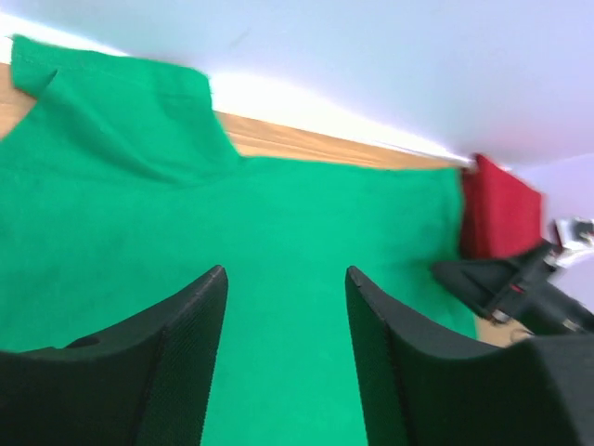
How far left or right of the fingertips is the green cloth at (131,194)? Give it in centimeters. 13 to the left
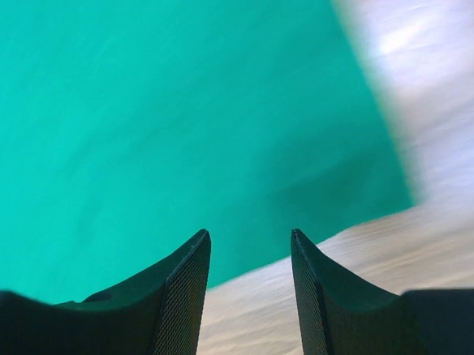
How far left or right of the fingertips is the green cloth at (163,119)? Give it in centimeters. 5 to the left
